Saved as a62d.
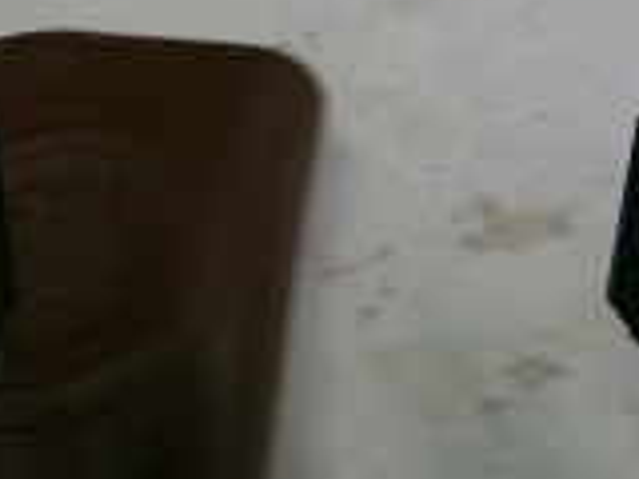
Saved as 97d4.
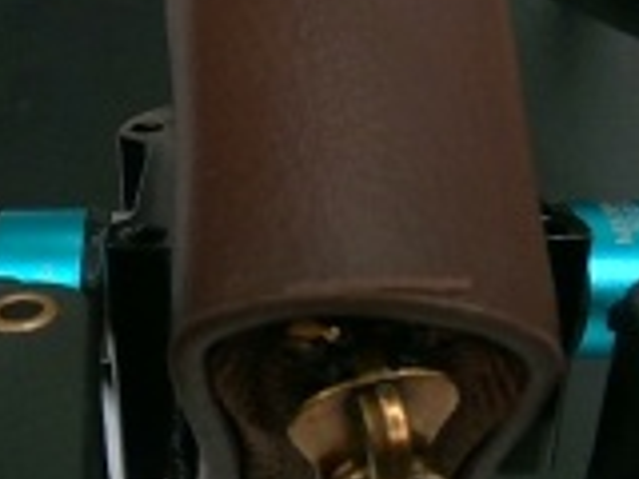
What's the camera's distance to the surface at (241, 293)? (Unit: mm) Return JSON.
{"estimate_mm": 70}

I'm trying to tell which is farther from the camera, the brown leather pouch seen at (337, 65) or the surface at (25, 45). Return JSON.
{"estimate": "surface at (25, 45)"}

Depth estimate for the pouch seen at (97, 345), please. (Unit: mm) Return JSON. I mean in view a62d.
{"estimate_mm": 136}

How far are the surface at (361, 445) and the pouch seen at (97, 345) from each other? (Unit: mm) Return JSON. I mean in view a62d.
{"estimate_mm": 46}

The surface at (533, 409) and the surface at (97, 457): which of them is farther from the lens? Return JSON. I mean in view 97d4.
{"estimate": "surface at (533, 409)"}

